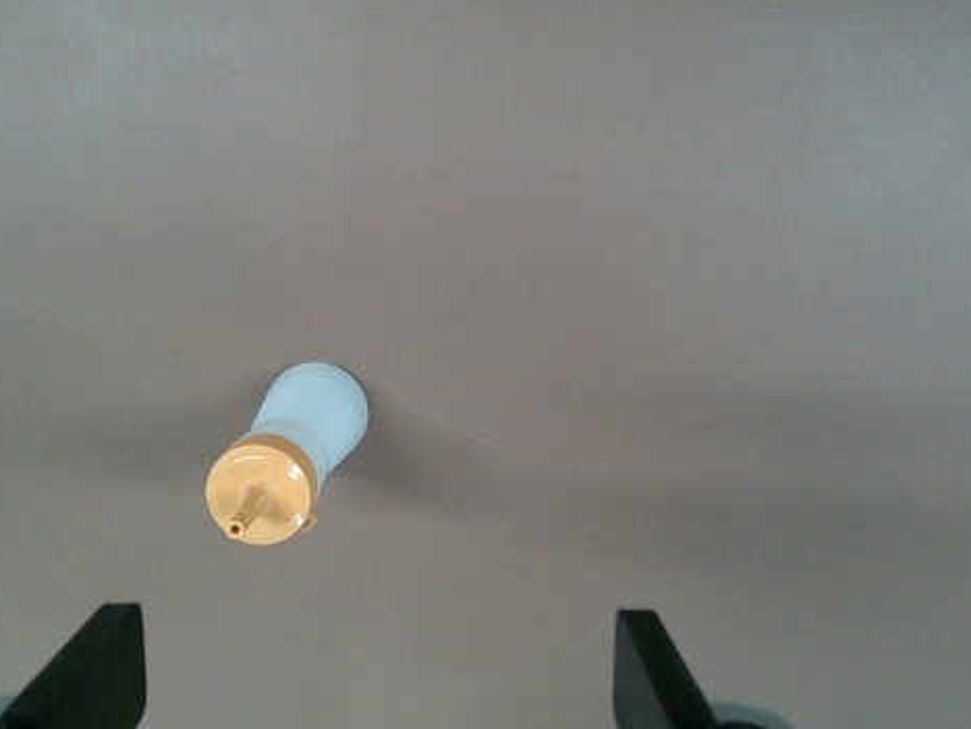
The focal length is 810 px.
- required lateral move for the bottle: Left
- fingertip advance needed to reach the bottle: 11.5 inches
